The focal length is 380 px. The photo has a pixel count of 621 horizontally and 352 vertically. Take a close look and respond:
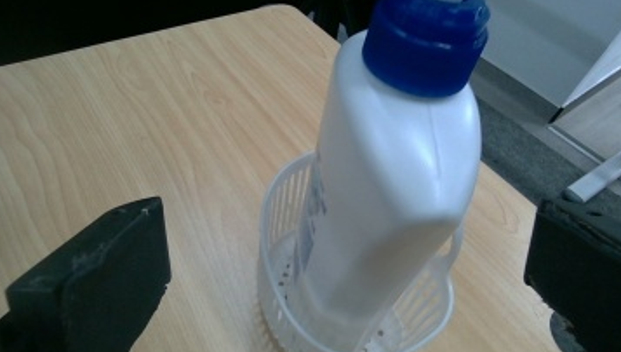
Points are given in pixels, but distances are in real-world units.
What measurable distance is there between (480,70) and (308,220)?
5.299 ft

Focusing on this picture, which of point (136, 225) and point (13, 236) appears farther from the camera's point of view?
point (13, 236)

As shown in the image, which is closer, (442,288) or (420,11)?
(420,11)

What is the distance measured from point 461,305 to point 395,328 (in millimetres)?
65

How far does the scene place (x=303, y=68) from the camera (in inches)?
18.89

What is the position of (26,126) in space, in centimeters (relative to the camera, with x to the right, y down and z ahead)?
(-27.8, -4.9, 37.1)

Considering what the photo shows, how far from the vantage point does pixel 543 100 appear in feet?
4.655

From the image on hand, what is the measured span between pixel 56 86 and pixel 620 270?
1.619ft

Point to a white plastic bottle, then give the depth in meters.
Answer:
[397, 180], 0.115 meters

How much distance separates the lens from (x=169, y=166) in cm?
35.7

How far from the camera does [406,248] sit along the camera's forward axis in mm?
129

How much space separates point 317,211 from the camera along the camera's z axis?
0.555 feet

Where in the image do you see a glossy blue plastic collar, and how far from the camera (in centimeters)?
(425, 32), 10.8 centimeters

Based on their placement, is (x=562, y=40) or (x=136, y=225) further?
(x=562, y=40)

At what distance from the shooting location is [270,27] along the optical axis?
1.758 feet

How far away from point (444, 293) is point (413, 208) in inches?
4.58

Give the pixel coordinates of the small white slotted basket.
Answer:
(301, 347)

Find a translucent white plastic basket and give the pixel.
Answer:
(293, 196)

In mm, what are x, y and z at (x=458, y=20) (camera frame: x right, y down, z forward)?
(41, -44, 107)

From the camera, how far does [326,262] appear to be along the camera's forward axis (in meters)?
0.171

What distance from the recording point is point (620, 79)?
169.0 centimetres
